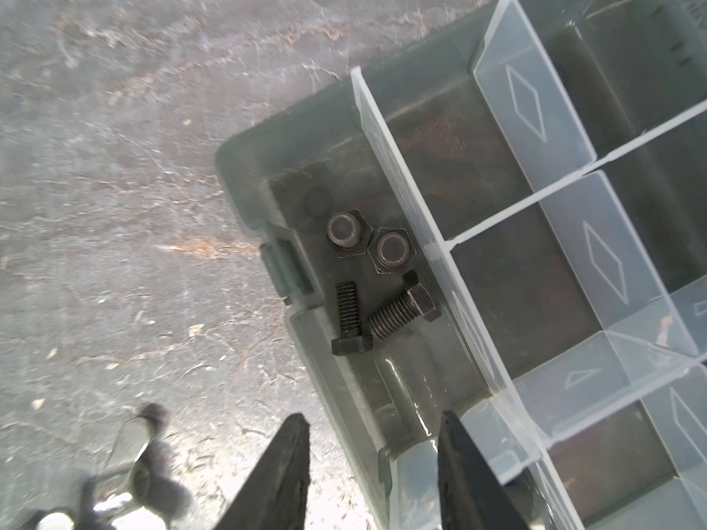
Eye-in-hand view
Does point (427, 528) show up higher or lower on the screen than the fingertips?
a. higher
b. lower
b

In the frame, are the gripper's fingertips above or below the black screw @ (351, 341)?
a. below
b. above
a

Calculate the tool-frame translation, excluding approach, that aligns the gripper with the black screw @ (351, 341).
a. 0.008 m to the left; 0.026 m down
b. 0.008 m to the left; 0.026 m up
a

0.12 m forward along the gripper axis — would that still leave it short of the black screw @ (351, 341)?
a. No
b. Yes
a

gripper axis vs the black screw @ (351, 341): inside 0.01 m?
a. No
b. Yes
a

